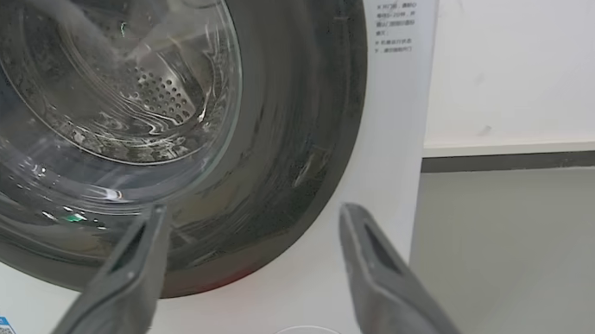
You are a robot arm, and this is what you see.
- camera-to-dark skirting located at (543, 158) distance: 990 mm
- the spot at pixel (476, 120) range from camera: 948 mm
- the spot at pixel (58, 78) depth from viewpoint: 422 mm
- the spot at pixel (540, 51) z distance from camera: 868 mm
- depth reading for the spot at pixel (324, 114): 336 mm
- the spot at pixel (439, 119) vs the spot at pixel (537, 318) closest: The spot at pixel (537, 318)
